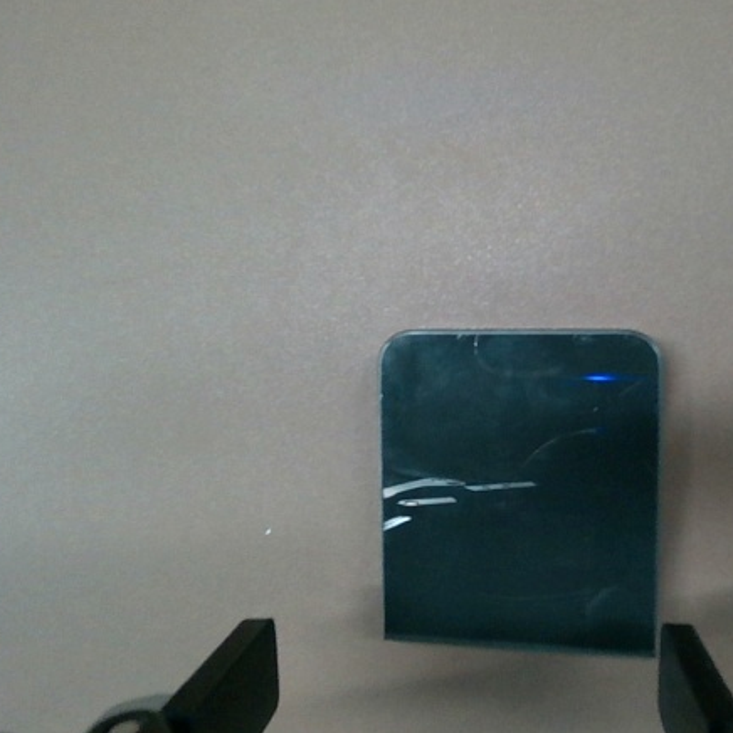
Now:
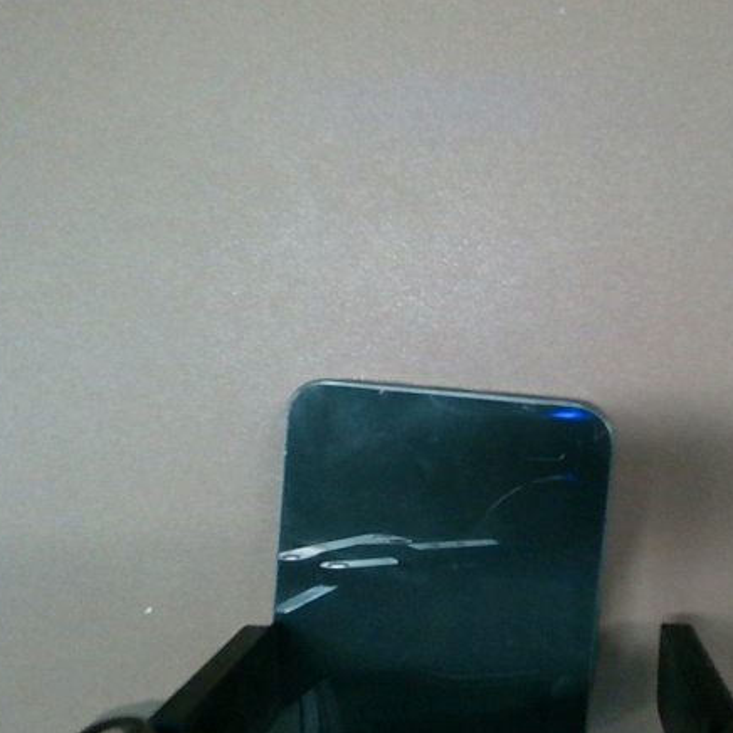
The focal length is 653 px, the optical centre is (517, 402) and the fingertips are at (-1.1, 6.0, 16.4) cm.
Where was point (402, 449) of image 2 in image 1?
[479, 384]
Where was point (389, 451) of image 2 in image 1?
[469, 387]
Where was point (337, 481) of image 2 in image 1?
[427, 416]
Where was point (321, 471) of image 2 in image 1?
[413, 408]
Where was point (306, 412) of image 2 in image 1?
[396, 359]
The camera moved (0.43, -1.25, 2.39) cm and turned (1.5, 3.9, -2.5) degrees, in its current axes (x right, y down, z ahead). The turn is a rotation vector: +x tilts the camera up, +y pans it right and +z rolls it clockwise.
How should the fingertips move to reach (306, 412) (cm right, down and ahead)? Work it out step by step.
Same point in image 1: (396, 359)
Lens distortion: small
With the camera's turn undone = (396, 359) rotated by (-1.5, -3.9, 2.5) degrees = (351, 369)
Parallax in x = 351 − 306 = 45 px
Pixels from centre = 351 − 517 = -166 px
Depth = (focal length × move right − pixels from centre × move ahead) ÷ parallax = (653 × 0.43 − (-166) × 2.39) ÷ 45 = (280.79 − (-396.74)) ÷ 45 = 677.53 ÷ 45 = 15.1 cm
Right of the camera = (x − centre x) × depth ÷ focal length = (306 − 517) × 15.1 ÷ 653 = -4.9 cm
Down from the camera = (y − centre y) × depth ÷ focal length = (412 − 402) × 15.1 ÷ 653 = 0.2 cm
Offset = (right, down, depth) − fingertips = (-4.9, 0.2, 15.1) − (-1.1, 6.0, 16.4) = (-3.8, -5.8, -1.3) cm
Between the fingers? no
